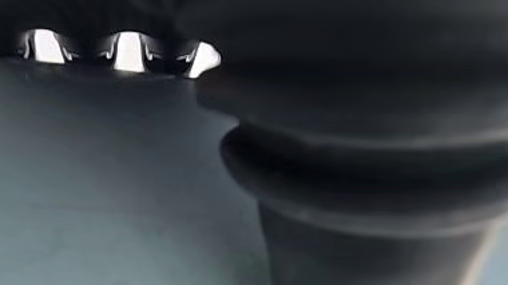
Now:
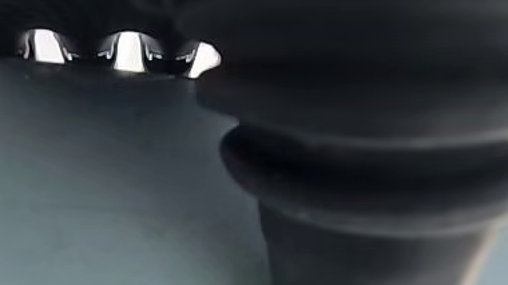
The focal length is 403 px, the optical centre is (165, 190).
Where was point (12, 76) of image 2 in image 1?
on the gripper
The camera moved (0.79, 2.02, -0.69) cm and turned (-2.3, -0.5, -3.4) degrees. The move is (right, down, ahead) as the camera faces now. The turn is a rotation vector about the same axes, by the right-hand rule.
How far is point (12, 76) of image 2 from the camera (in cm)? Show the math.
In image 1: it moves with the camera, so can't triangulate
Depth by eye ~ 8.7 cm
